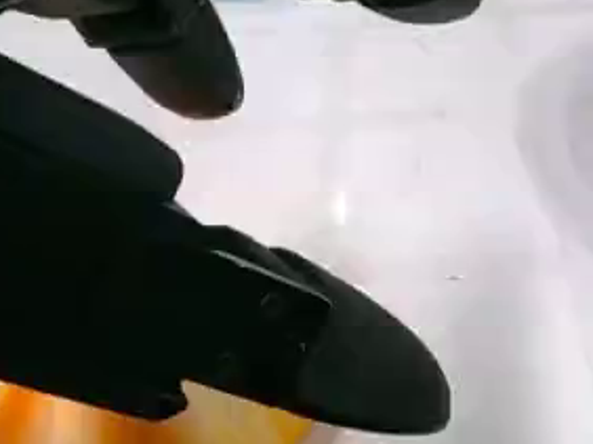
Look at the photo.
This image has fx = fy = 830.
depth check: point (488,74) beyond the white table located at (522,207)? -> yes
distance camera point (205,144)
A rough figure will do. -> ~0.37 m
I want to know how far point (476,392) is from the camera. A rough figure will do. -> ~0.26 m
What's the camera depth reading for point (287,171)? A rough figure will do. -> ~0.35 m
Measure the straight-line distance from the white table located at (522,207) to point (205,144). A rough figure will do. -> ~0.14 m
